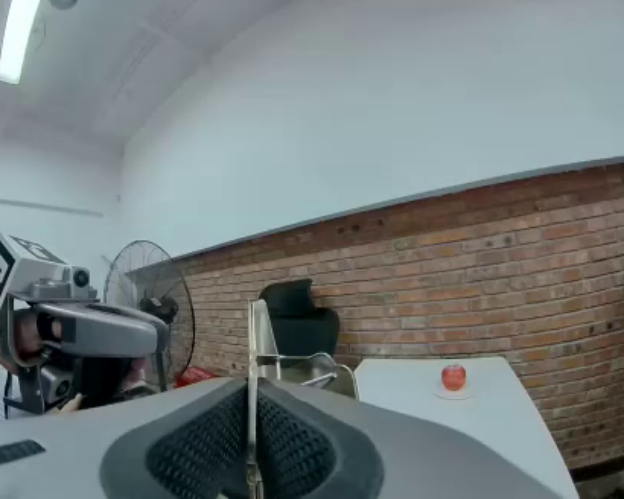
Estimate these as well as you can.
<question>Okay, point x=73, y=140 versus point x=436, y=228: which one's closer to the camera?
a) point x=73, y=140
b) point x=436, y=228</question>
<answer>b</answer>
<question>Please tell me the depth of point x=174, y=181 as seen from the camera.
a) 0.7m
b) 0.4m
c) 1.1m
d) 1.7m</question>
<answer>d</answer>
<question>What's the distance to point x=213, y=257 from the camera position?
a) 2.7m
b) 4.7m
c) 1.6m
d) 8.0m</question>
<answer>c</answer>
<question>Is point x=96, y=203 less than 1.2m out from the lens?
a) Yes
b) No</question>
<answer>b</answer>
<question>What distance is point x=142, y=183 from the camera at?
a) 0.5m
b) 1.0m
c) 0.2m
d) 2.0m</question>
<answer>d</answer>
